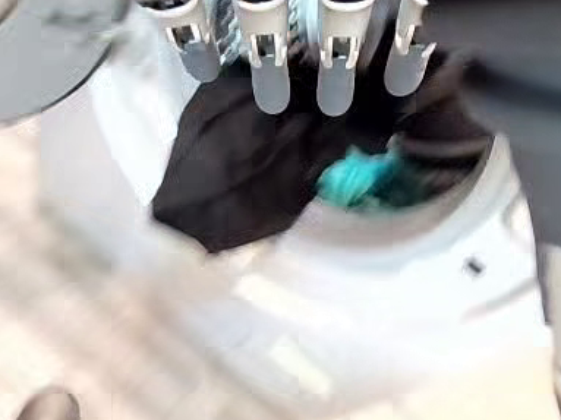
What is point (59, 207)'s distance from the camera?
0.660 m

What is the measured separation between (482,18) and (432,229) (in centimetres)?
33.2

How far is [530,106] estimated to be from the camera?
6.6 cm

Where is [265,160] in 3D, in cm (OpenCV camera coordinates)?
(-1.5, -5.0, 46.1)

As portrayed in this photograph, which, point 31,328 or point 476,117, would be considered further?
point 31,328

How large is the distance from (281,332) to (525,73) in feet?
1.619

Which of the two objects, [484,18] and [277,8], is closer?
[484,18]

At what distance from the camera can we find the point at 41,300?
62.3cm

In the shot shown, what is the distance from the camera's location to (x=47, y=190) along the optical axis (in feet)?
2.160

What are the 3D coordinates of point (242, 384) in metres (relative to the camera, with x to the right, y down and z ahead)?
(-0.052, 0.241, 0.635)

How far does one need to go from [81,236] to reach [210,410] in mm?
303

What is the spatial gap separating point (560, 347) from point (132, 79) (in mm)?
448

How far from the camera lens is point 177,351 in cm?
66.5

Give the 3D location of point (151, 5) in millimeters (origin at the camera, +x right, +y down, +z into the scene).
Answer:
(-35, -56, 129)

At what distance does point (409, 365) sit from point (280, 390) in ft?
0.669

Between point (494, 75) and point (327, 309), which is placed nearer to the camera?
point (494, 75)

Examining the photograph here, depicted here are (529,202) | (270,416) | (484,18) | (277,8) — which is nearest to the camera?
(484,18)

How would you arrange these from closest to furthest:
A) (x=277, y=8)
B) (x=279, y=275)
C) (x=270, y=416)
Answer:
(x=277, y=8), (x=279, y=275), (x=270, y=416)

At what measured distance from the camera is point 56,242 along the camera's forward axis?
0.677m

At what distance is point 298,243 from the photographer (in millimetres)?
459

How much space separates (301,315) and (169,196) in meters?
0.188

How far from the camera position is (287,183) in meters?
0.462

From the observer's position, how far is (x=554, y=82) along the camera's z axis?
0.061 m
